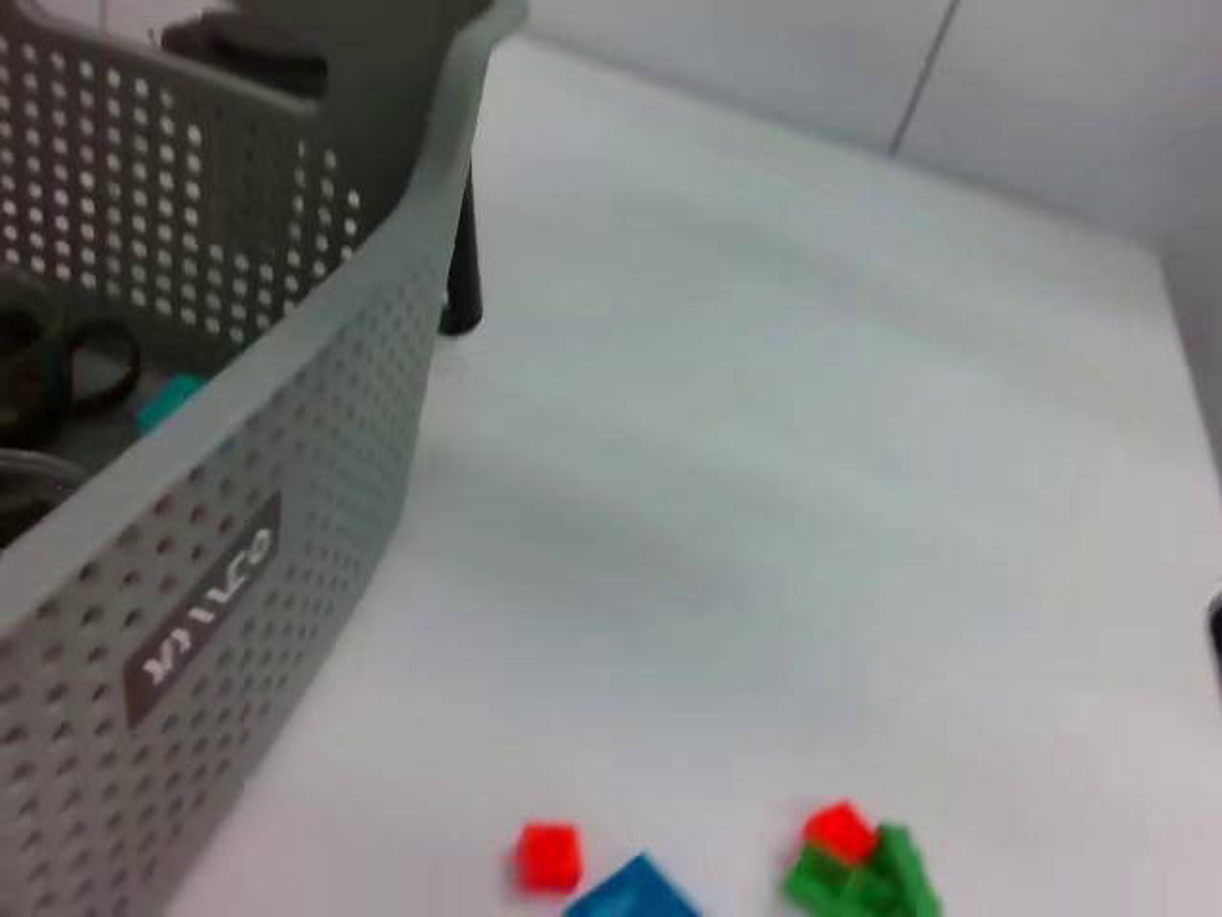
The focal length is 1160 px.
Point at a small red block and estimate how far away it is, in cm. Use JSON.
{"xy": [548, 849], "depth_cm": 32.3}
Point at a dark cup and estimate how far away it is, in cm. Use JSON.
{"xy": [41, 344], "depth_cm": 37.8}
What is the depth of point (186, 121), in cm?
39.1
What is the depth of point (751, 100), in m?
0.859
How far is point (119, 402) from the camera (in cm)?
42.3
